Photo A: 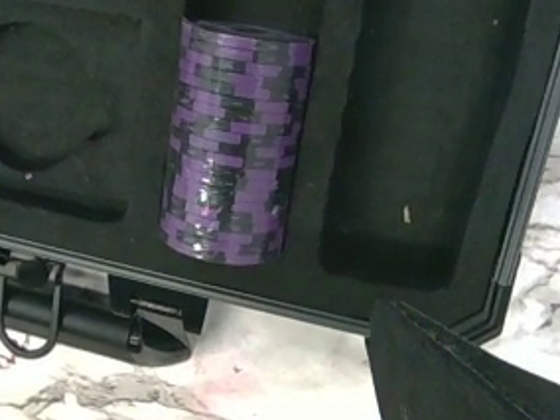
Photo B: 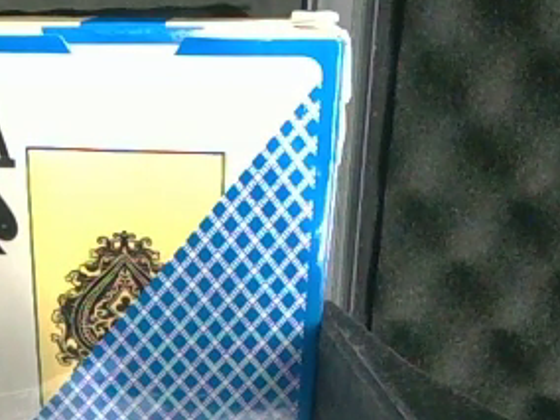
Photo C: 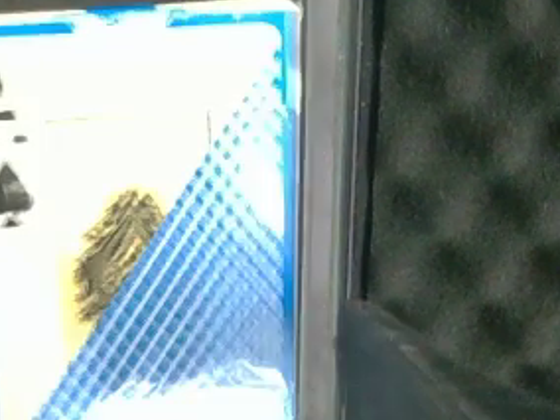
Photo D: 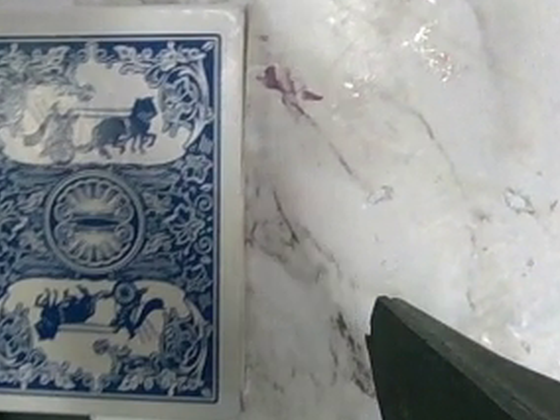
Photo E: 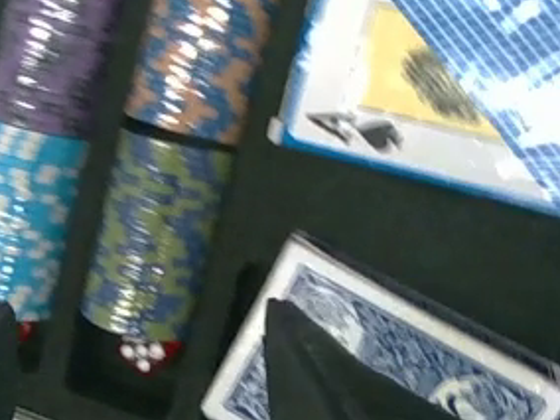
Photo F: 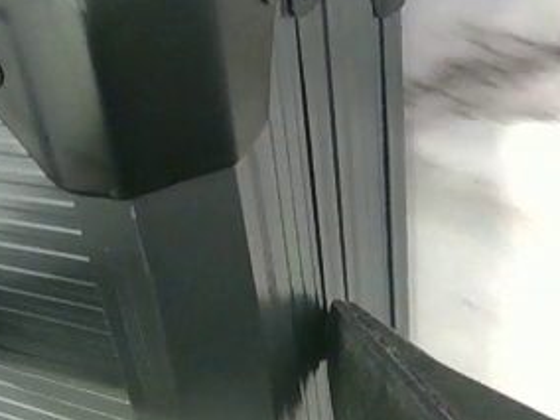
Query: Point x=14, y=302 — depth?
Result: 0.128 m
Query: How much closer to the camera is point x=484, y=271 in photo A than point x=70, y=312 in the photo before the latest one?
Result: 0.036 m
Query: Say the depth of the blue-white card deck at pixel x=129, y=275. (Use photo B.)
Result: 0.123 m
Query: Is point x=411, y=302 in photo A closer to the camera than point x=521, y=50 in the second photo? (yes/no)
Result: no
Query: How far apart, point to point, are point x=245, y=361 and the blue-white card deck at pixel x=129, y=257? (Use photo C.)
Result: 0.036 m
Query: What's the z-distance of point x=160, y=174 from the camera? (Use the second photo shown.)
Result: 0.118 m
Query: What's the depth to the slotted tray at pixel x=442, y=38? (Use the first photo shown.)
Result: 0.240 m
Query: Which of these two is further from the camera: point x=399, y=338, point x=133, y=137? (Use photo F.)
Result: point x=399, y=338
